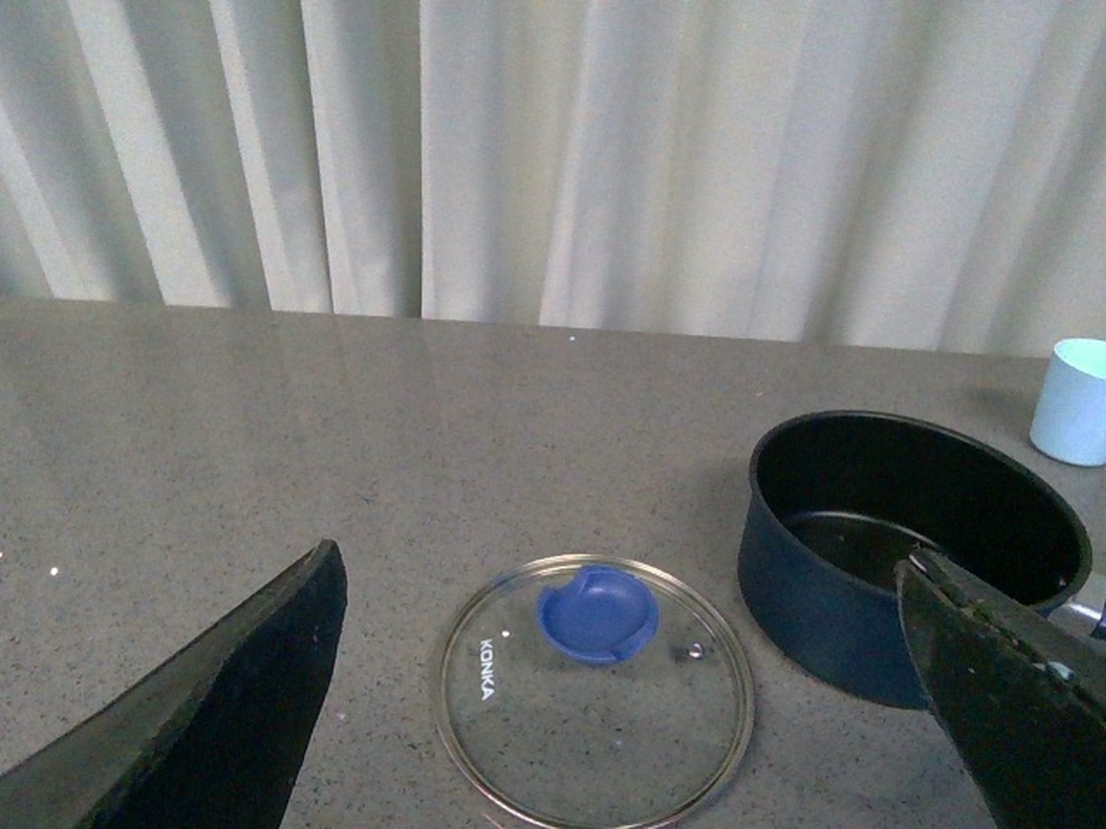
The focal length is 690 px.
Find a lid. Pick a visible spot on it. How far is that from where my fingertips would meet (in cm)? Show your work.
Where the fingertips would meet: pixel (611, 570), depth ≈ 10.2 cm
Lid: pixel (593, 691), depth ≈ 35.3 cm
Ahead = object depth − fingertip depth = 35.3 − 10.2 = 25.1 cm
Right of the fingertips ≈ 1.3 cm
Down from the fingertips ≈ 11.6 cm
Distance = √(ahead² + right² + down²) = √(25.1² + 1.3² + 11.6²) = 27.7 cm
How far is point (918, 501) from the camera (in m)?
0.444
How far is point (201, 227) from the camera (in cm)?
71.6
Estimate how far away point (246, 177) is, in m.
0.665
